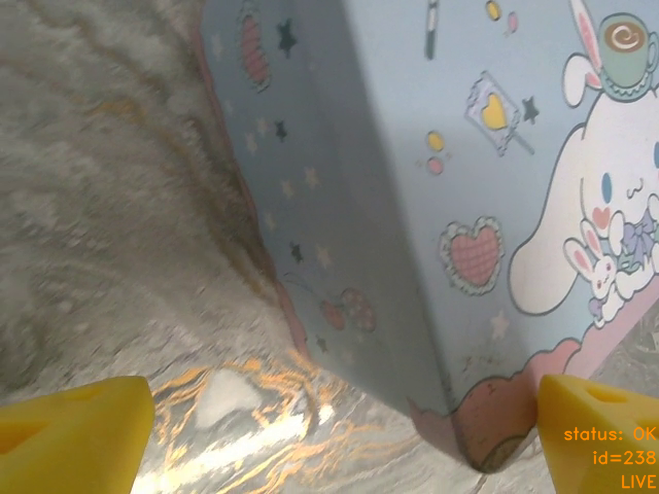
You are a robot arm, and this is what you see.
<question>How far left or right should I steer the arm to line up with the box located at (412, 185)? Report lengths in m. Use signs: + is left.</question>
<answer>-0.012</answer>
